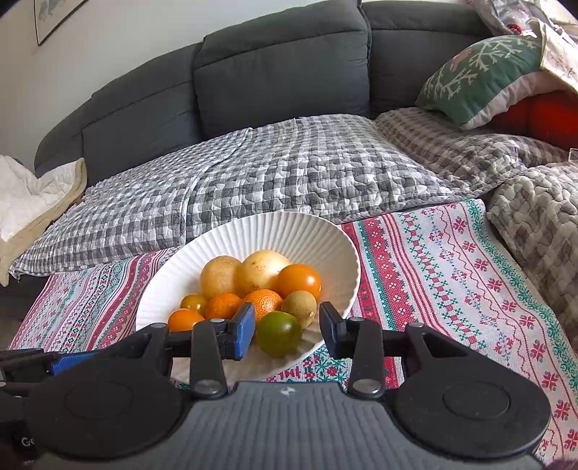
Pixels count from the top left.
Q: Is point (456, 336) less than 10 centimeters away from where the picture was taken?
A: No
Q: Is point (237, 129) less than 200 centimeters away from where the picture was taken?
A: Yes
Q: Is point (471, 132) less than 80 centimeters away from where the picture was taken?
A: Yes
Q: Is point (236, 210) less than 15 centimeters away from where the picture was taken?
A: No
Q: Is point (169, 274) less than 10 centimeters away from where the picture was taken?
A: No
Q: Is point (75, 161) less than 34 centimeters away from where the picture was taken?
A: No
